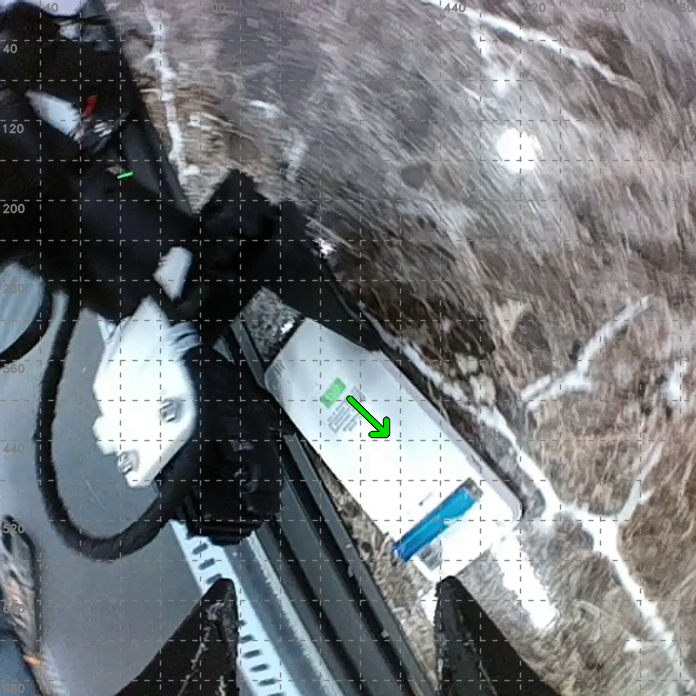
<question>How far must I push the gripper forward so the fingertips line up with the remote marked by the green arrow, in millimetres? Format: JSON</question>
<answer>{"answer_mm": 119}</answer>
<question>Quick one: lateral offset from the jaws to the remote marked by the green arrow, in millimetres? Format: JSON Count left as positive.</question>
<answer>{"left_mm": -22}</answer>
